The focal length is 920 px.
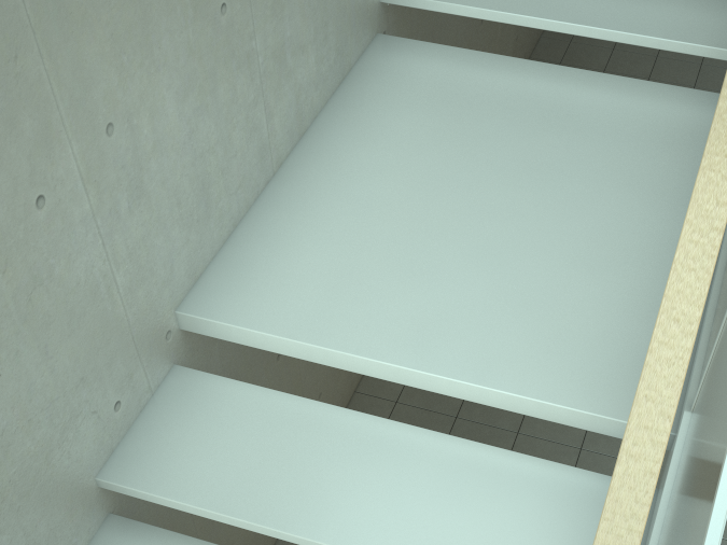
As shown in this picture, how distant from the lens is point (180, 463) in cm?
260

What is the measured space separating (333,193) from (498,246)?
611 millimetres

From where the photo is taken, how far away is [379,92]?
3.81 meters

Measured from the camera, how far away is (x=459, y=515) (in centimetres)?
242

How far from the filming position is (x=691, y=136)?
353 cm

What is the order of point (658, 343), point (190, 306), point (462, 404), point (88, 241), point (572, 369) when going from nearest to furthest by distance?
1. point (658, 343)
2. point (88, 241)
3. point (572, 369)
4. point (190, 306)
5. point (462, 404)

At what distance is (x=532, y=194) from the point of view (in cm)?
329

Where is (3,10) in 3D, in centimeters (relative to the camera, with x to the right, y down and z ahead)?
(-70, -48, 207)

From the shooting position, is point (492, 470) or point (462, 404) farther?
point (462, 404)

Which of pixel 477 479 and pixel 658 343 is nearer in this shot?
pixel 658 343

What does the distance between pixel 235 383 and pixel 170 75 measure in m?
0.84

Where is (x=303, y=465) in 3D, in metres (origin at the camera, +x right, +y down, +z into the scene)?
(-0.18, 0.53, 2.58)

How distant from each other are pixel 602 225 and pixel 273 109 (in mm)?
1149

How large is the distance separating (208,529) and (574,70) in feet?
7.44

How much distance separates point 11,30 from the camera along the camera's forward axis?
2096 mm

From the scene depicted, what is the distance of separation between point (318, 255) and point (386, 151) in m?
0.61

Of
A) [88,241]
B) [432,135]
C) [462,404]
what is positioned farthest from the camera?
[462,404]

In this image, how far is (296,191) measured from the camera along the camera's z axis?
334 centimetres

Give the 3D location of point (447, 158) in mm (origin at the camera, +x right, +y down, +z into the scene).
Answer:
(298, -378, 3461)

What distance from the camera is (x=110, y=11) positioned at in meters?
2.41

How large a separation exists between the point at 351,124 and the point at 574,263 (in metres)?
1.07

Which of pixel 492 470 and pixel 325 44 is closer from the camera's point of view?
pixel 492 470

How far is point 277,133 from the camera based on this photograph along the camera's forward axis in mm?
3385
